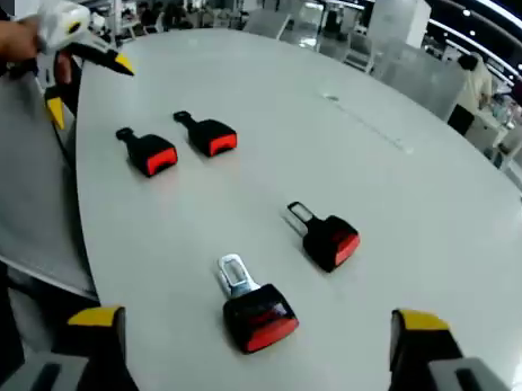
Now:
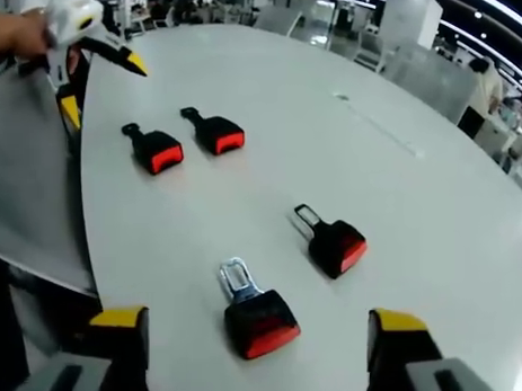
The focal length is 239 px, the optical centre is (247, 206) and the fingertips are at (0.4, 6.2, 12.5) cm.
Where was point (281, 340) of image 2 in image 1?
[280, 333]
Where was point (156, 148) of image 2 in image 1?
[150, 150]
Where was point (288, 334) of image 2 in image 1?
[286, 326]
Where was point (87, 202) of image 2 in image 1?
[83, 204]
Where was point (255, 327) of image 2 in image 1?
[254, 322]
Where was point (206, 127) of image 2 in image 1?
[199, 130]
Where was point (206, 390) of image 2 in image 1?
[210, 384]
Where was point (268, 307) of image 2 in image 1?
[266, 300]
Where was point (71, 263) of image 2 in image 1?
[70, 264]
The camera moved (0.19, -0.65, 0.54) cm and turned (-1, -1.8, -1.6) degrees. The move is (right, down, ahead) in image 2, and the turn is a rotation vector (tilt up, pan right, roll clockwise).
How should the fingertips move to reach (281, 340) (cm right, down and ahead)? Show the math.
In image 1: (280, 333)
Lens distortion: too large to triangulate
Depth ≈ 15.8 cm
Right of the camera ≈ 2.5 cm
Down from the camera ≈ 10.1 cm
From the fingertips = (right, down, depth) - fingertips = (2.5, 10.1, 15.8) - (0.4, 6.2, 12.5) = (2.1, 3.9, 3.3) cm
Between the fingers? no
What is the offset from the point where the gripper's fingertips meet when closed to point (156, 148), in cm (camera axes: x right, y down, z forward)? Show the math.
In image 1: (150, 150)
Lens distortion: small
Without the rotation = (150, 150) rotated by (1, 1.8, 1.6) degrees = (160, 144)
Parallax in x = 160 - 156 = 4 px, too small to triangulate
Depth ≈ 27.3 cm
Right of the camera ≈ -11.3 cm
Down from the camera ≈ -7.2 cm
From the fingertips = (right, down, depth) - fingertips = (-11.3, -7.2, 27.3) - (0.4, 6.2, 12.5) = (-11.7, -13.4, 14.8) cm
Between the fingers? no
